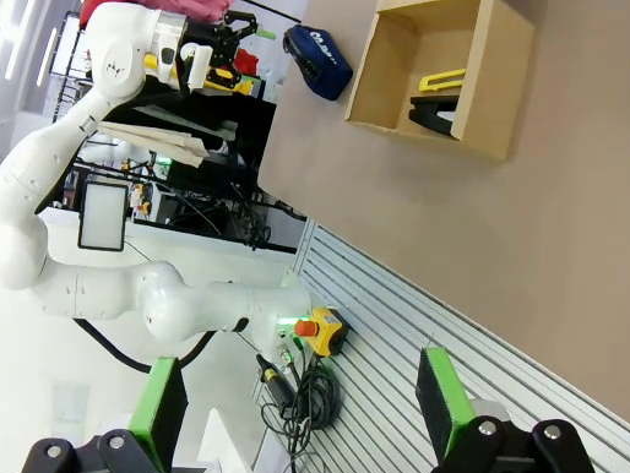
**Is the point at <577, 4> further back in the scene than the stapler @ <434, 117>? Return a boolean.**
false

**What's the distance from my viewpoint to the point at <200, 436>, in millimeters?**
Around 1345 mm.

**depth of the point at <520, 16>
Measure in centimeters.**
It's roughly 44.4 cm from the lens.

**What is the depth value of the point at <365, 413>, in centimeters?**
Approximately 82.9 cm.

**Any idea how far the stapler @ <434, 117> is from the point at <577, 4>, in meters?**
Somewhere around 0.249 m.

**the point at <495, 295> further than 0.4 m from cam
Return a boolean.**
true

